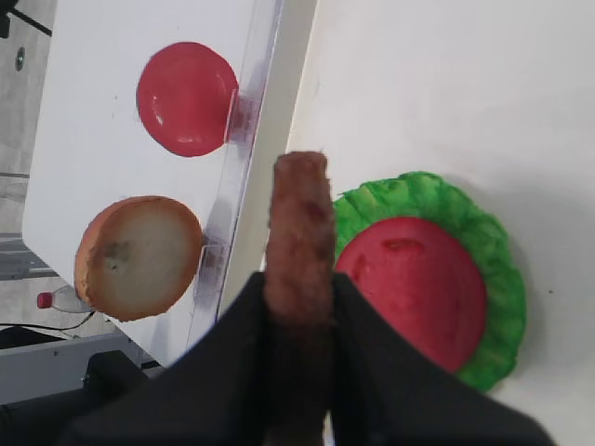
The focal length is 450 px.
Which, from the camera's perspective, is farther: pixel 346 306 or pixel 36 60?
pixel 36 60

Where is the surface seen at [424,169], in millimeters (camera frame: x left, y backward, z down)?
(-69, -254, -22)

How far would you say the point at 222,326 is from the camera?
8.9 cm

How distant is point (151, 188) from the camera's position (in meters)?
0.442

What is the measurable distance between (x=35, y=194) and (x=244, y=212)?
43.9cm

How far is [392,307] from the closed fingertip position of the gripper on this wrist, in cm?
11.6

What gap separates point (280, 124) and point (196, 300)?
150 millimetres

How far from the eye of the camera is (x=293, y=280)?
0.316ft

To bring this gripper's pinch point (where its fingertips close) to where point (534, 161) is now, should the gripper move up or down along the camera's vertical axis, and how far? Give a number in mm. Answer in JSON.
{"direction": "up", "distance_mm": 48}

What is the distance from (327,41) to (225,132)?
0.093m

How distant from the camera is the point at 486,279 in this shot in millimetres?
208

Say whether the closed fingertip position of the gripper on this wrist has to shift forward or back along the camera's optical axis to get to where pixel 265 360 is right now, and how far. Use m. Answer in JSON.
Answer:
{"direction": "back", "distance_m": 0.027}

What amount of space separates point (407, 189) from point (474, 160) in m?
0.038

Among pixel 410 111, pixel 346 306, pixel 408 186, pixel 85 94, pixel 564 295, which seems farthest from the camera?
pixel 85 94

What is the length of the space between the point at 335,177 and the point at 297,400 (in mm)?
208

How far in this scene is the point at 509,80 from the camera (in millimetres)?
227

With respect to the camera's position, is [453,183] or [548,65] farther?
[453,183]

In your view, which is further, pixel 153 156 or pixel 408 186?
pixel 153 156

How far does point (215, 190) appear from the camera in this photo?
1.219ft

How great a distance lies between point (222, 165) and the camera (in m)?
0.364

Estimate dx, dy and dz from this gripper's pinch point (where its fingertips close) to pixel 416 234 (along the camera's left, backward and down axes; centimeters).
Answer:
(-5.7, -10.0, -1.2)

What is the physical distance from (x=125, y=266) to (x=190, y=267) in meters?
0.052

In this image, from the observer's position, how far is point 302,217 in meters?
0.099

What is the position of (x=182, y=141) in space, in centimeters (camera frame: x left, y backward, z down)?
(8.3, -32.2, -4.8)

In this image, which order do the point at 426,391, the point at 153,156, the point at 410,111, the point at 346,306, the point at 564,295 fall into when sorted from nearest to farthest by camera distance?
the point at 426,391 < the point at 346,306 < the point at 564,295 < the point at 410,111 < the point at 153,156

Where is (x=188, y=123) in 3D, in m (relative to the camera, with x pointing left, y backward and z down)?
(0.078, -0.319, -0.060)

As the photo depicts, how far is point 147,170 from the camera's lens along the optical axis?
446 millimetres
